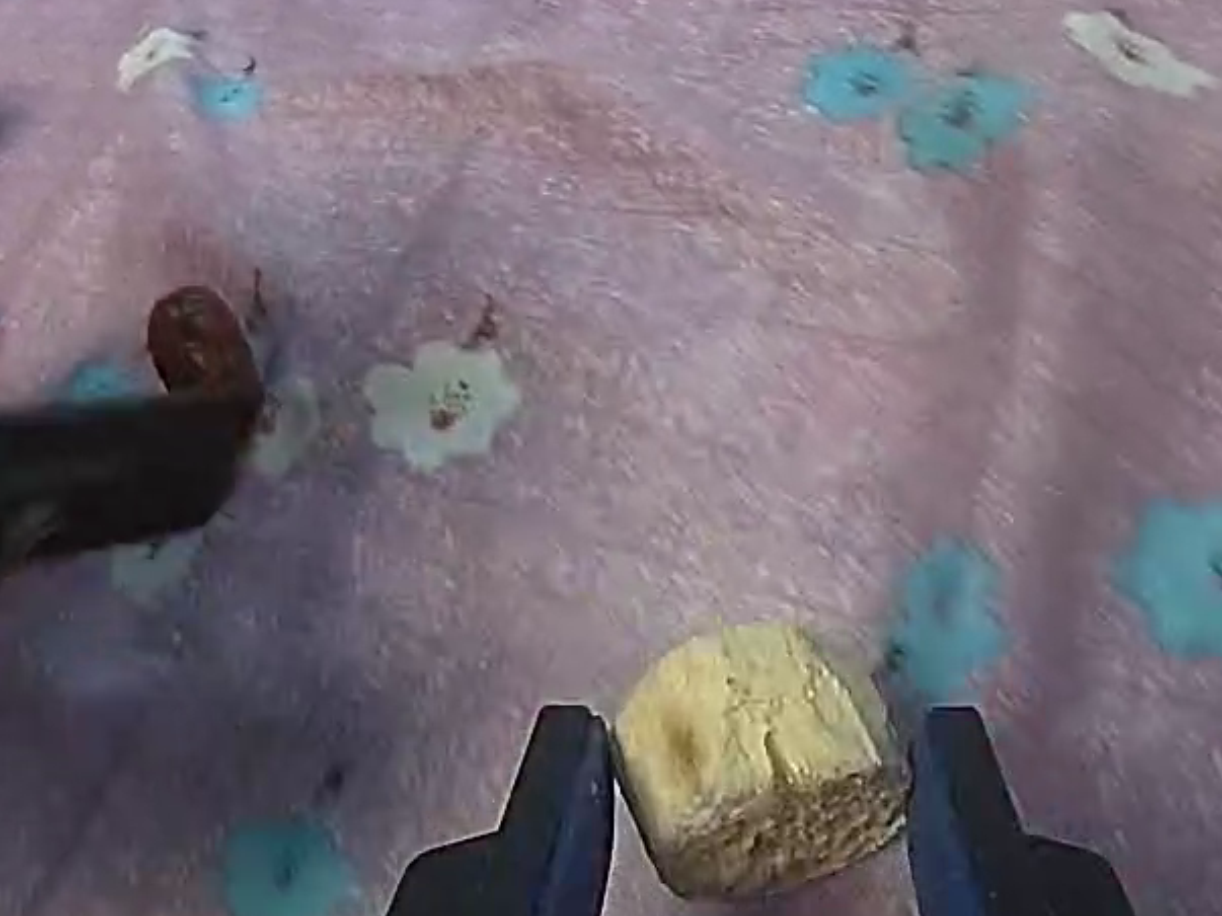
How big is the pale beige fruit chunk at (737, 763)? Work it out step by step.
Actual size ≈ 2.6 cm
Edges: (627, 800), (888, 713)
Apparent size = √((888 − 627)² + (800 − 713)²) = 275 px
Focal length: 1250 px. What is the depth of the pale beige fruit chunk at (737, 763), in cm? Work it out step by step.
Distance = focal length × actual size / apparent size = 1250 × 2.6 / 275 = 11.8 cm
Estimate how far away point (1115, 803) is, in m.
0.13
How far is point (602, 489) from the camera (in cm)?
17.3
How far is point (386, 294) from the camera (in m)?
0.20
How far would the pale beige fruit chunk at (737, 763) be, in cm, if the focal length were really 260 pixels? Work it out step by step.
Distance = focal length × actual size / apparent size = 260 × 2.6 / 275 = 2.5 cm
